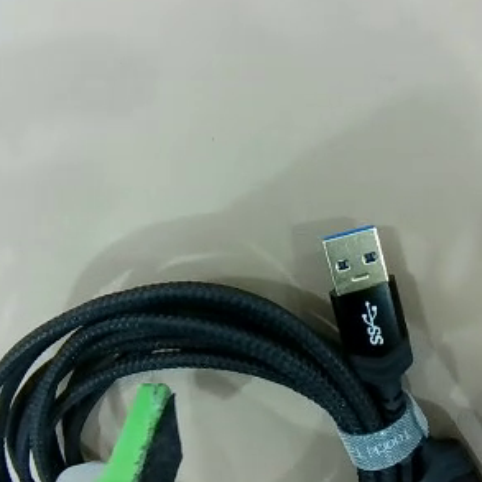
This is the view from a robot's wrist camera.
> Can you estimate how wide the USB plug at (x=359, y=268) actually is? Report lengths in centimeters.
1.4
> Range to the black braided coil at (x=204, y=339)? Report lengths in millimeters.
134
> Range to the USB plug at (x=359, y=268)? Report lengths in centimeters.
12.7
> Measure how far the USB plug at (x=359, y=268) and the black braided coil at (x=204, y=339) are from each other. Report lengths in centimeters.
3.9
